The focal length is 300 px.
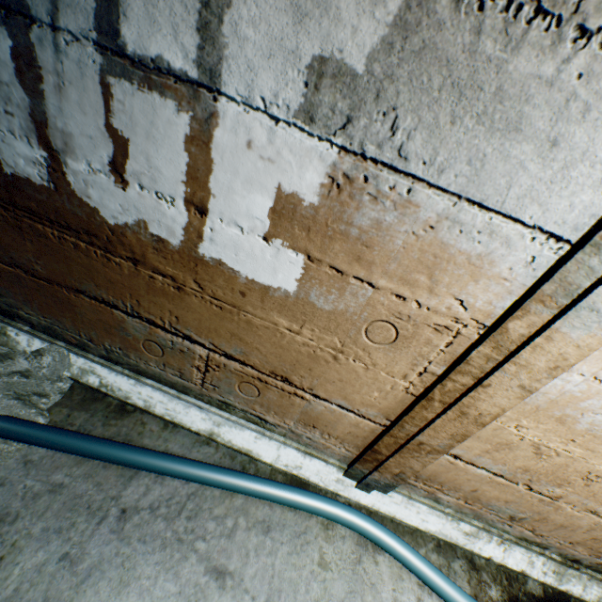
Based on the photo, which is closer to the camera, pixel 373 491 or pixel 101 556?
pixel 101 556

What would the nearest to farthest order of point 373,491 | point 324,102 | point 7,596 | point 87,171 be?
point 324,102, point 87,171, point 7,596, point 373,491

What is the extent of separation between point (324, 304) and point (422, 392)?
0.53m

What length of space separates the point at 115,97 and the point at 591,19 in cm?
108

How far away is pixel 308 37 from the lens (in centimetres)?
65

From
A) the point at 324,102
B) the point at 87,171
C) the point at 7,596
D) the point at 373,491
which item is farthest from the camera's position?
the point at 373,491

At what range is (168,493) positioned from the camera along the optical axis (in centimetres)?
145

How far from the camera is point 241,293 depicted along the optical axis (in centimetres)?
112

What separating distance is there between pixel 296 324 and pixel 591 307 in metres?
0.85

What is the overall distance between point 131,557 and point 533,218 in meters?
1.87

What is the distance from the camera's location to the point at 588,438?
1103 mm

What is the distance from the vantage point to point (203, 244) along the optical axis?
104 centimetres

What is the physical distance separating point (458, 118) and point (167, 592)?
189 cm

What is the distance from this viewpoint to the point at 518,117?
2.11 feet

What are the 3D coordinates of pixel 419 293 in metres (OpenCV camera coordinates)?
(0.37, -0.02, 0.94)

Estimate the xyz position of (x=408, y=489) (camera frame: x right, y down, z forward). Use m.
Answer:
(0.58, 1.02, 1.62)

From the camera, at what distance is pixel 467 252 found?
0.83 meters

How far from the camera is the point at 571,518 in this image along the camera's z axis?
1.41 m

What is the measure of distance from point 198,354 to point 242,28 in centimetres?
118

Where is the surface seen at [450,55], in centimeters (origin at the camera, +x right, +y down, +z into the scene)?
(30, -50, 61)

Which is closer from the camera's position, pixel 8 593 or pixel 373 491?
pixel 8 593

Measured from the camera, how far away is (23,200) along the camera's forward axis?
1137 mm
